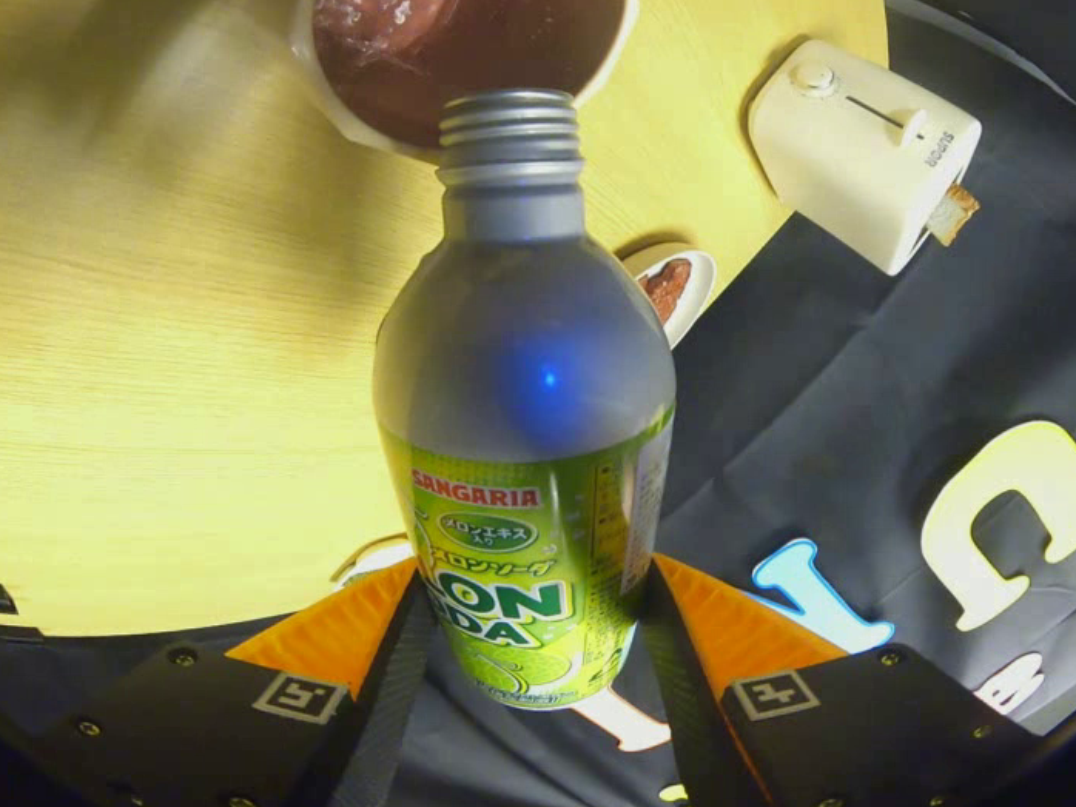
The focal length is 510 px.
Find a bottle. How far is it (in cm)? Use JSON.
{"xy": [521, 348], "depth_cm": 8.1}
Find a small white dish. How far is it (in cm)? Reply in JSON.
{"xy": [652, 256], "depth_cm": 41.3}
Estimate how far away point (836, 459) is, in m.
0.578
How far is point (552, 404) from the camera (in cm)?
8.1
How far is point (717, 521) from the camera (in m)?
0.641
